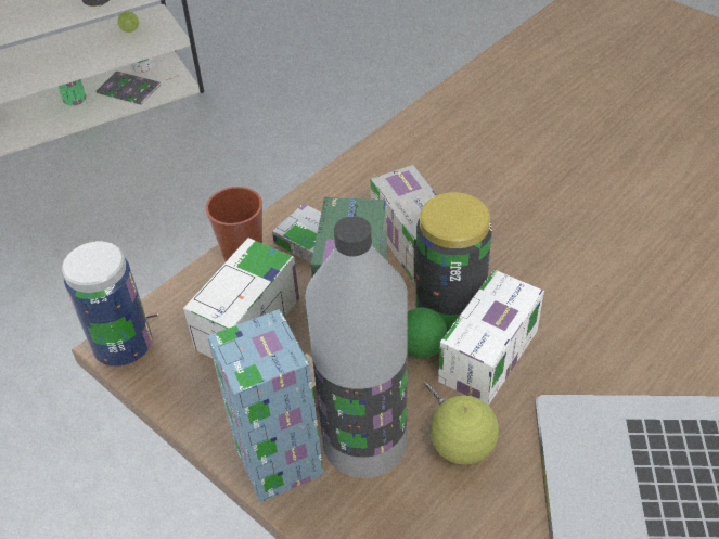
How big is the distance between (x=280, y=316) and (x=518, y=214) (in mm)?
462

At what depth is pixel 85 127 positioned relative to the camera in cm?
280.7

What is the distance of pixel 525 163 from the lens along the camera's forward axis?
1.239m

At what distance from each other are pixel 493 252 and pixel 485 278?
0.131 meters

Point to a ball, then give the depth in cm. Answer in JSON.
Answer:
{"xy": [424, 332], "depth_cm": 97.7}

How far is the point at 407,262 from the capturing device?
3.584 feet

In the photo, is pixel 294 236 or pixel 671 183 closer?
pixel 294 236

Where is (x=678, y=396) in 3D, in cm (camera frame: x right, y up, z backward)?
(33.9, -13.5, -95.5)

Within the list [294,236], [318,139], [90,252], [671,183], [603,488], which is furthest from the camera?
[318,139]

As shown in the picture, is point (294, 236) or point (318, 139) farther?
point (318, 139)

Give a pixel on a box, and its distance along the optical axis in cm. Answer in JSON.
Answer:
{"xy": [489, 336], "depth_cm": 94.3}

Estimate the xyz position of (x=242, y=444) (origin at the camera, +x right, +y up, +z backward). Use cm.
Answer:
(-11.0, -16.5, -85.3)

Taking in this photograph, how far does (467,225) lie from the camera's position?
0.947 metres

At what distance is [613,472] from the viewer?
35.29 inches

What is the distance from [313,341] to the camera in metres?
0.789

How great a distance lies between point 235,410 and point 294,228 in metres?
0.381

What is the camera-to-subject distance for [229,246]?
42.54 inches

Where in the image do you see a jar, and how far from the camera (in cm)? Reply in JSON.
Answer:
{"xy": [451, 253], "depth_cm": 94.6}

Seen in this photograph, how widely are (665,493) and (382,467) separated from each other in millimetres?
278

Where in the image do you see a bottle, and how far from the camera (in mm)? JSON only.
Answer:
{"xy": [359, 354], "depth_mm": 766}

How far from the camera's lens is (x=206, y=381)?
1.006 metres
